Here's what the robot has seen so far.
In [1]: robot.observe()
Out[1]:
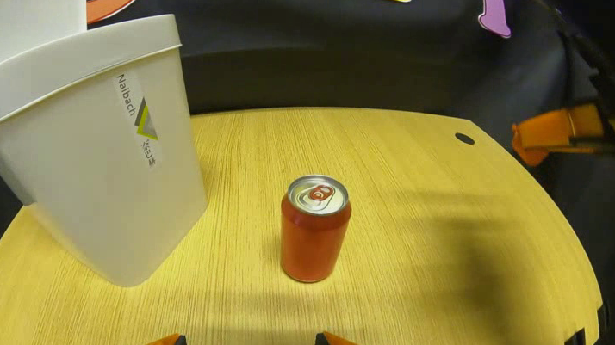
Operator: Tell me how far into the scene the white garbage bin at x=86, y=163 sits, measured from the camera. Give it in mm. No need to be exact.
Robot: 156 mm
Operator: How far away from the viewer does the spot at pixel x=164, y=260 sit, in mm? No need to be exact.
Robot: 267 mm
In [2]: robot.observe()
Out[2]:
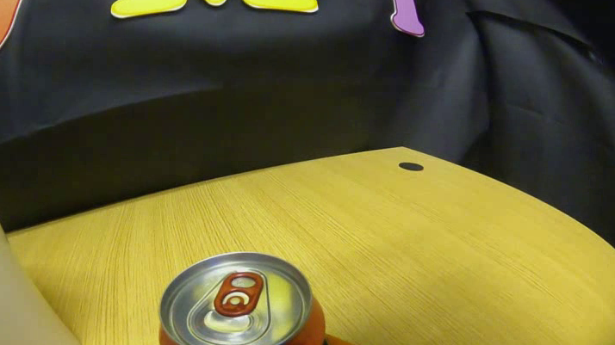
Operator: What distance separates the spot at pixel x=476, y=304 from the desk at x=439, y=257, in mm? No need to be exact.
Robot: 69 mm
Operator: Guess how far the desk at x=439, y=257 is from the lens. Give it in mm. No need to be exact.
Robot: 236 mm
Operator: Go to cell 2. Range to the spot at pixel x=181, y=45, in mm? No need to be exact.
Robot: 334 mm
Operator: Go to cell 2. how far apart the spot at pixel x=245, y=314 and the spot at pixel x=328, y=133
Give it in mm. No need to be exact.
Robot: 488 mm
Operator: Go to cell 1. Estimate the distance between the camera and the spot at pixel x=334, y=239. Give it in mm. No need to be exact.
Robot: 228 mm
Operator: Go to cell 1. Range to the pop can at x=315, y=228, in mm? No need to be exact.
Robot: 214 mm
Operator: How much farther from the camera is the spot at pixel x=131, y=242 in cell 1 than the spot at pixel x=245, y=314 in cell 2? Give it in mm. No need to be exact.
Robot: 138 mm
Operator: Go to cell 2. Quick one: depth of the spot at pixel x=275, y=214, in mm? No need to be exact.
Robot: 314 mm
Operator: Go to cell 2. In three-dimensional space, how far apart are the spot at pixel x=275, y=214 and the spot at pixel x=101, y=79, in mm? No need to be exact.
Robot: 325 mm
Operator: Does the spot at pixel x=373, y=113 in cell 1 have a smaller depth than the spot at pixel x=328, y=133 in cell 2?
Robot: no
